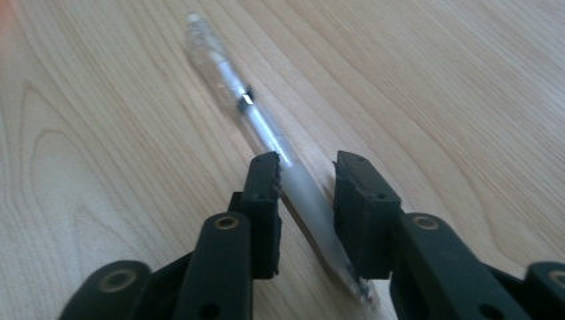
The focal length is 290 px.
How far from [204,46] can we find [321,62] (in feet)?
0.19

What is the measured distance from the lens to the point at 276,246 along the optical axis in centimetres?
8.0

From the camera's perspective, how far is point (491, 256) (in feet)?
0.34

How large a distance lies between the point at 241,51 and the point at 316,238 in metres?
0.10

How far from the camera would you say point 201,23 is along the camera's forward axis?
14.8 cm

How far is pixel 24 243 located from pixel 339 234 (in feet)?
0.38

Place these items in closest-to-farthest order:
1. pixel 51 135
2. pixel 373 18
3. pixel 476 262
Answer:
pixel 476 262 → pixel 51 135 → pixel 373 18

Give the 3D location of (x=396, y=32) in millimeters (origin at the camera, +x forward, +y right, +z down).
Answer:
(143, 57, -64)

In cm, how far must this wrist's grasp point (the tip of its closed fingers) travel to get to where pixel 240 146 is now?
3.1

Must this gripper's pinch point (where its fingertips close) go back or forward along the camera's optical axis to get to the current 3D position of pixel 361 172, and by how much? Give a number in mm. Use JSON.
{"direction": "back", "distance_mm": 30}

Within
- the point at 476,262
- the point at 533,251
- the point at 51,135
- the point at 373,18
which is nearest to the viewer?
the point at 476,262

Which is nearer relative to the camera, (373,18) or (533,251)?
(533,251)

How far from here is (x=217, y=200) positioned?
0.11 m

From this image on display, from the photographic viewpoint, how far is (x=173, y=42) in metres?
0.14

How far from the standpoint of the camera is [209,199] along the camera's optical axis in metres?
0.11

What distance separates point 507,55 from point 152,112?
0.549ft

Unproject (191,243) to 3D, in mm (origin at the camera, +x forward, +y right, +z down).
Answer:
(107, -33, 31)

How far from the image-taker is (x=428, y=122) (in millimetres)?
124

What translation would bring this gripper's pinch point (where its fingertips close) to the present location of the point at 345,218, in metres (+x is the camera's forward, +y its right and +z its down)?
(-0.029, 0.009, 0.008)

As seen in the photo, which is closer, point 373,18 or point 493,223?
point 493,223

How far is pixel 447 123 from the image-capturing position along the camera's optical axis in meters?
0.12

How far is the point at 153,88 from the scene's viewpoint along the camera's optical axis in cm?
13.3

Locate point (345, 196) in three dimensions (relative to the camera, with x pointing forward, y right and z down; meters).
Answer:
(0.083, 0.019, 0.010)

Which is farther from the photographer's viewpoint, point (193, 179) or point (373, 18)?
point (373, 18)

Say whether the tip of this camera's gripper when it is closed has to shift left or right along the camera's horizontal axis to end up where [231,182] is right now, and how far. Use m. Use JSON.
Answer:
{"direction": "left", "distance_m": 0.029}

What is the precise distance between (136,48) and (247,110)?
68 millimetres
